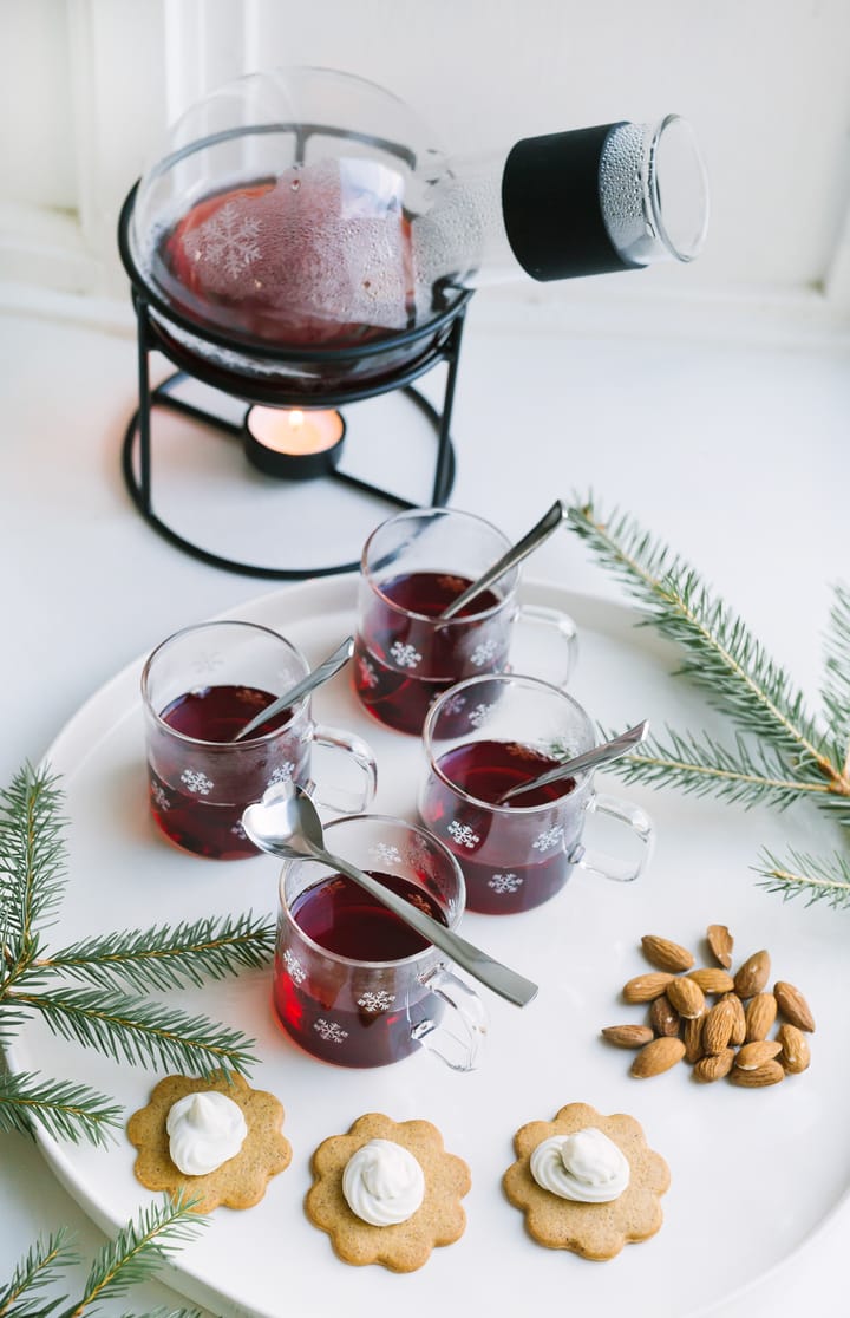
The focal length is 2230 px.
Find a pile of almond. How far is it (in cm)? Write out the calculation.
Pixel: (716, 1016)
Edges: (623, 992), (805, 1037)
Size in the image = √((805 − 623)² + (1037 − 992)²) = 187 px
Physical size ≈ 6.8 cm
Depth = focal length × physical size / size in the image = 2230 × 6.8 / 187 = 81.1 cm
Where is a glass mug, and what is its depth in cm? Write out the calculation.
Pixel: (372, 952)
Edges: (351, 817), (390, 1059)
Size in the image = √((390 − 351)² + (1059 − 817)²) = 245 px
Physical size ≈ 8.6 cm
Depth = focal length × physical size / size in the image = 2230 × 8.6 / 245 = 78.3 cm
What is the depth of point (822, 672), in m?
0.947
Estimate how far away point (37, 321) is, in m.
1.058
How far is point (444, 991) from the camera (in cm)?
75.8
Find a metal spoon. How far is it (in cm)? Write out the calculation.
Pixel: (306, 839)
Edges: (256, 802), (530, 999)
Size in the image = √((530 − 256)² + (999 − 802)²) = 337 px
Physical size ≈ 11.9 cm
Depth = focal length × physical size / size in the image = 2230 × 11.9 / 337 = 78.7 cm
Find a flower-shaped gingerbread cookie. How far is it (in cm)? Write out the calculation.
Pixel: (589, 1217)
Edges: (510, 1167), (660, 1208)
Size in the image = √((660 − 510)² + (1208 − 1167)²) = 156 px
Physical size ≈ 5.3 cm
Depth = focal length × physical size / size in the image = 2230 × 5.3 / 156 = 75.8 cm
